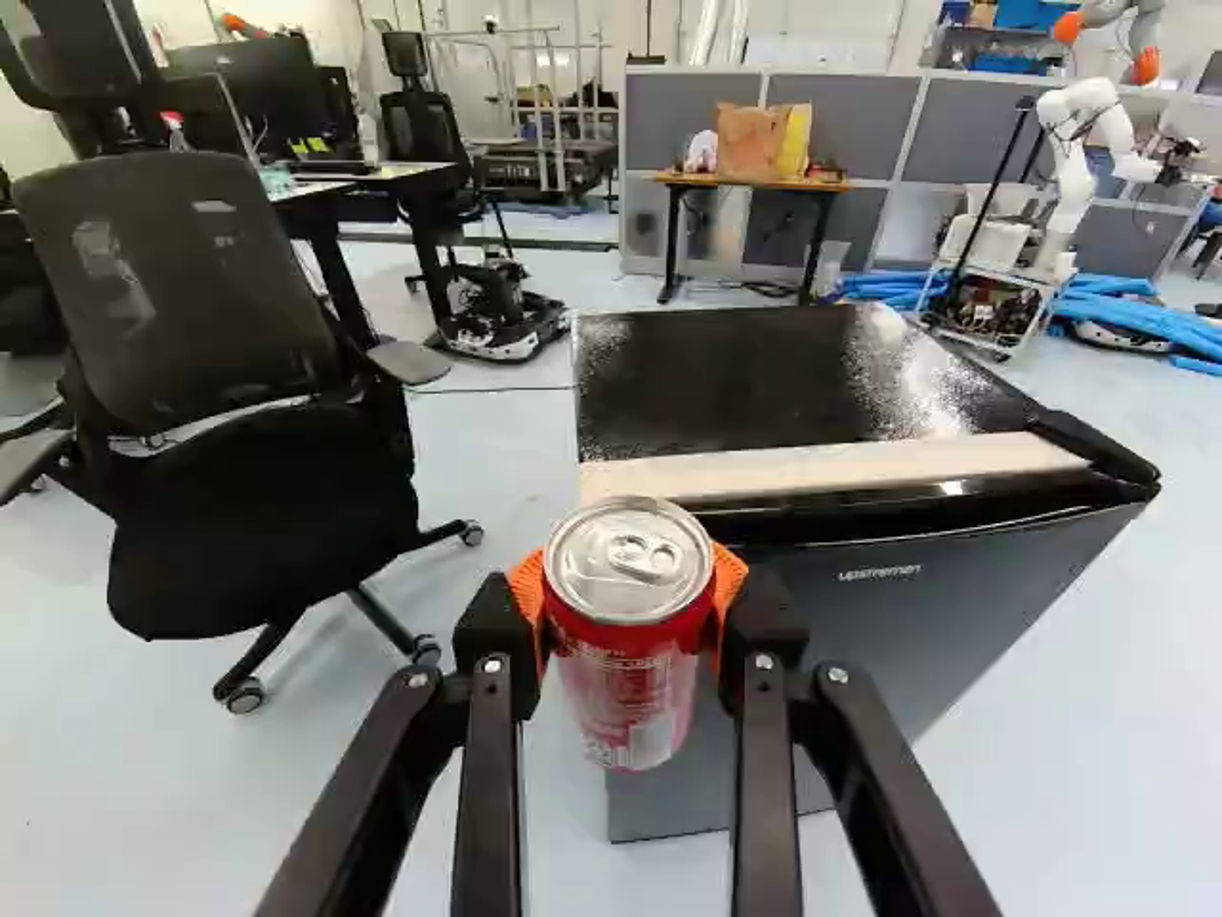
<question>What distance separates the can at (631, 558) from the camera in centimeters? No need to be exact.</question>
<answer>It's 15 cm away.</answer>
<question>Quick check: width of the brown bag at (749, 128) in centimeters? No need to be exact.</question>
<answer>Probably around 33 cm.</answer>
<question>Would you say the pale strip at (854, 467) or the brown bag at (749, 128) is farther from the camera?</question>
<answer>That would be the brown bag.</answer>
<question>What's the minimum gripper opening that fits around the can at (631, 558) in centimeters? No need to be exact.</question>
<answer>Probably around 5 cm.</answer>
